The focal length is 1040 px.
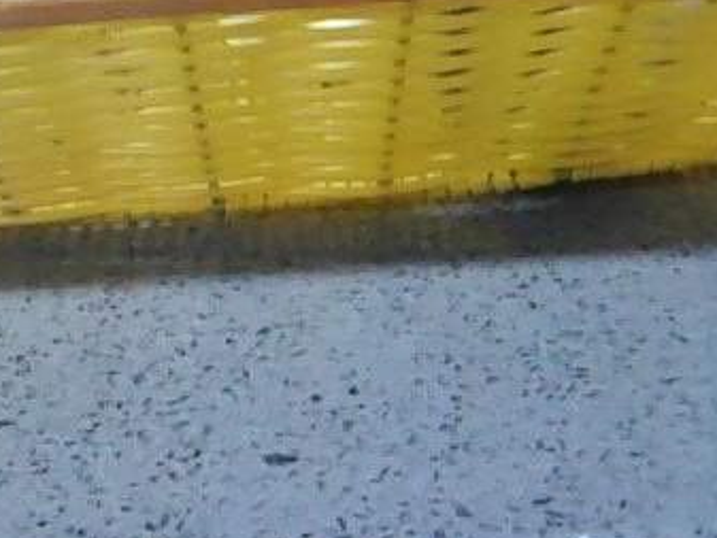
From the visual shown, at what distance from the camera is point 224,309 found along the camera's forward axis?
229mm

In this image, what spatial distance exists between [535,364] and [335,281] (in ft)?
0.170

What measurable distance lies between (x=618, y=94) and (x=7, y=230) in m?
0.148

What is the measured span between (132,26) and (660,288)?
4.86 inches

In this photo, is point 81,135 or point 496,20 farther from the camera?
point 81,135

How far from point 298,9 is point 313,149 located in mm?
44

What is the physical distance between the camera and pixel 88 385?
8.22 inches

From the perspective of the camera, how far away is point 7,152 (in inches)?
8.85

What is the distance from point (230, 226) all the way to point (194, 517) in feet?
0.312

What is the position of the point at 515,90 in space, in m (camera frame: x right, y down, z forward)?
(0.032, -0.037, 0.217)

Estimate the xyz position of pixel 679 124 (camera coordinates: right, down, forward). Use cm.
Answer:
(7.1, -3.2, 23.3)

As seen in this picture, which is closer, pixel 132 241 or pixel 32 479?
pixel 32 479

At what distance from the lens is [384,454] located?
0.190 m

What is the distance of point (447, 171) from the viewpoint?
0.242 m

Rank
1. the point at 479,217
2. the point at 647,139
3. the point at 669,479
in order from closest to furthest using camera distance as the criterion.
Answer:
the point at 669,479 → the point at 647,139 → the point at 479,217

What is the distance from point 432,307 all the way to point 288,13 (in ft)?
0.231

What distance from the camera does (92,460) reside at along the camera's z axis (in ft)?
0.628

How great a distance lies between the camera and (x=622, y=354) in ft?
0.695

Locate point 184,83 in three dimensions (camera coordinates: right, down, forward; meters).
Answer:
(-0.035, -0.037, 0.210)

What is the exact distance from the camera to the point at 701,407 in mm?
198

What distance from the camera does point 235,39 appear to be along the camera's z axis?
0.657 ft

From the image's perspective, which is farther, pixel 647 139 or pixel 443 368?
pixel 647 139

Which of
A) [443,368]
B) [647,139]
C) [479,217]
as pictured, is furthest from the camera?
[479,217]
